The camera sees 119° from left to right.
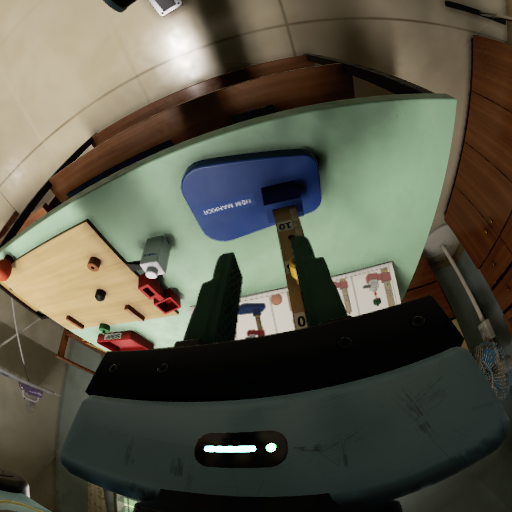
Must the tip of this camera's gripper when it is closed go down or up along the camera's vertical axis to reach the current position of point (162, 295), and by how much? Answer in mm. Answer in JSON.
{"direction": "down", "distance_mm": 71}

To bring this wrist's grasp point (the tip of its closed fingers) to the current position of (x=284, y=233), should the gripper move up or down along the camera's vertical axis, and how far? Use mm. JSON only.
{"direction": "up", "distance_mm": 23}

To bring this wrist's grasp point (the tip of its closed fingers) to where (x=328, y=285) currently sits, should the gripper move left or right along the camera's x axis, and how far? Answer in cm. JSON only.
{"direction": "right", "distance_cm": 2.4}

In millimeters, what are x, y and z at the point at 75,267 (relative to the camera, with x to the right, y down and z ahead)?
(-332, 21, 368)

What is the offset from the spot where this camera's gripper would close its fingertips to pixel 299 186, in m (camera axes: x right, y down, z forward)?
(0.045, -0.083, 0.123)

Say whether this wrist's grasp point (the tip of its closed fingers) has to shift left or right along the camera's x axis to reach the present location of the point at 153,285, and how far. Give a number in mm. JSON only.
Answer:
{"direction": "left", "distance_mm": 182}

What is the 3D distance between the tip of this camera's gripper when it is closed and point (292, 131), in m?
0.167

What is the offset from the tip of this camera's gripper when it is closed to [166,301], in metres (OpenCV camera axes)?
(-0.183, 0.088, 0.308)

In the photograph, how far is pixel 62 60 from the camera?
0.548m

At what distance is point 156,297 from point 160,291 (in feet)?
0.044

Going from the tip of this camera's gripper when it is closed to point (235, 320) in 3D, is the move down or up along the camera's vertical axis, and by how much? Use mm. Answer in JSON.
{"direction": "down", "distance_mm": 30}

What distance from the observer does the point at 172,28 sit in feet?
1.902

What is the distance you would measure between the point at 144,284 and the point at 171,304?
0.314 ft

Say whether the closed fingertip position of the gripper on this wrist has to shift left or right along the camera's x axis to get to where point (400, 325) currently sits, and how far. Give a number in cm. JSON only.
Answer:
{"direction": "right", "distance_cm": 3.1}

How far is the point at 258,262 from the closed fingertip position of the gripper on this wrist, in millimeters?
254

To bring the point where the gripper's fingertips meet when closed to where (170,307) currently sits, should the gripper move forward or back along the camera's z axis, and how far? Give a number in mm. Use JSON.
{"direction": "forward", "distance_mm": 305}

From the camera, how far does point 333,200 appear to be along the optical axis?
1.046 ft

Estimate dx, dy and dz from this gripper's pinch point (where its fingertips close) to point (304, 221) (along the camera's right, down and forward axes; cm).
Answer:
(6.3, -5.1, 19.2)

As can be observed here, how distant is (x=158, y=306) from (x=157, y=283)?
1.98 inches

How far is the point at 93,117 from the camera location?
78.5 cm
